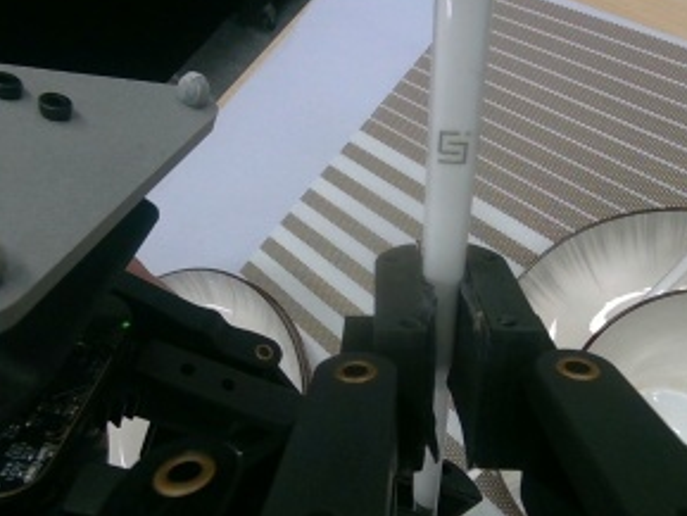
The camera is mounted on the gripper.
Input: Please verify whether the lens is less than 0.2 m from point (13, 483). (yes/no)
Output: yes
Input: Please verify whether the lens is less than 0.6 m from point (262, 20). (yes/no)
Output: no
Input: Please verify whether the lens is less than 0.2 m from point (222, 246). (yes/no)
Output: no
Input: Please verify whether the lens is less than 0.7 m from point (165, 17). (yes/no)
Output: no
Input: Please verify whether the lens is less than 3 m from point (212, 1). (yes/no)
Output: yes
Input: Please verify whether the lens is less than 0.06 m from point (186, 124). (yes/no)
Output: no
